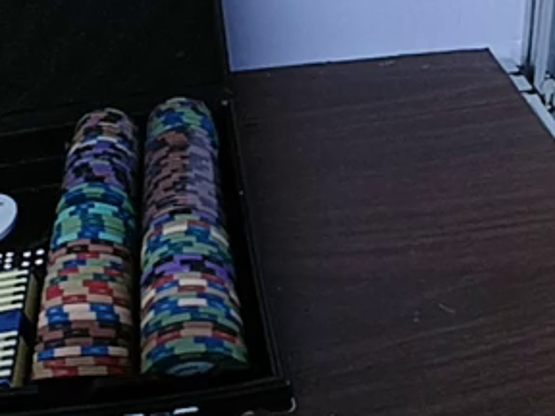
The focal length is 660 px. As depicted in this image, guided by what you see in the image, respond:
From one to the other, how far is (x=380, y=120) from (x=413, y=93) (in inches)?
1.70

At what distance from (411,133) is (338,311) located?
0.487 ft

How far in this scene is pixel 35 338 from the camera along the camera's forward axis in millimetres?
250

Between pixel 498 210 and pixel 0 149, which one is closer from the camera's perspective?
pixel 498 210

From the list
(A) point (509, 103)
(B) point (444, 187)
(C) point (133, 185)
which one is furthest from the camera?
(A) point (509, 103)

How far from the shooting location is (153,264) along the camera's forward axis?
0.841 feet

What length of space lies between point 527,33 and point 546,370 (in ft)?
1.047

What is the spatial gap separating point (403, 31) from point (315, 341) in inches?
11.19

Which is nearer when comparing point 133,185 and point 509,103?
point 133,185

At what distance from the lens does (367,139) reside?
389mm

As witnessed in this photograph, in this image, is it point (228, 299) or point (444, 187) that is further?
point (444, 187)

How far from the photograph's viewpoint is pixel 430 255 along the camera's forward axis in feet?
1.003

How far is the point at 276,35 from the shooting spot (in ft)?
1.537

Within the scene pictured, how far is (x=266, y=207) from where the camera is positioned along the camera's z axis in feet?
1.143

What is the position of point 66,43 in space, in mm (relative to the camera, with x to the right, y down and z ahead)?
(-127, -94, 367)

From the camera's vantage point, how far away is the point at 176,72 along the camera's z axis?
1.241ft

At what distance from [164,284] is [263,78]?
0.257m

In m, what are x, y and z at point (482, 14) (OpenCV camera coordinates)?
(0.155, -0.146, 0.464)

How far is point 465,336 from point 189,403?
119 mm

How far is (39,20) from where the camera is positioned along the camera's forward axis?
0.362 m

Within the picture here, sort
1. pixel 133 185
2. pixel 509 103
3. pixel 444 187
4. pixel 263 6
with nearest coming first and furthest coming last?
pixel 133 185, pixel 444 187, pixel 509 103, pixel 263 6

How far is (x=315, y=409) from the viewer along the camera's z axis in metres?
0.245

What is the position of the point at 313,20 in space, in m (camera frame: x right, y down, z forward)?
(0.025, -0.136, 0.462)
